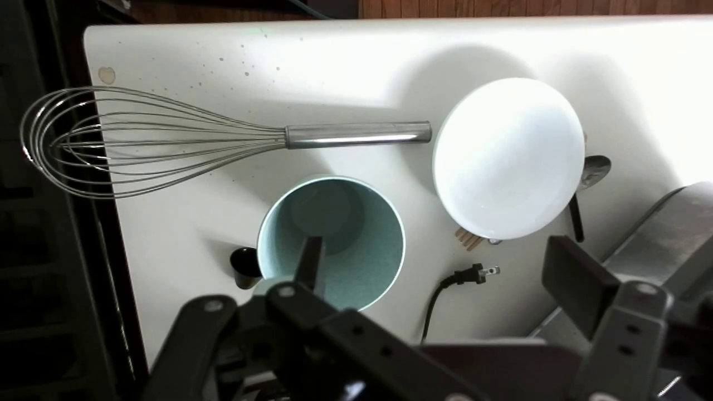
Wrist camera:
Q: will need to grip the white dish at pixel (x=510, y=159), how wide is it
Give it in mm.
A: 137mm
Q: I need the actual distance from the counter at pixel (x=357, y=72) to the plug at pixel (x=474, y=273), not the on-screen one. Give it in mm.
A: 218mm
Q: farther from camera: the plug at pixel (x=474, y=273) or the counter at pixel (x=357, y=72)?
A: The plug
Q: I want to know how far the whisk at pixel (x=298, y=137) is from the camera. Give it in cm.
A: 32.2cm
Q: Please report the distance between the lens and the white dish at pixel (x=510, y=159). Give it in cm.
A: 36.6cm
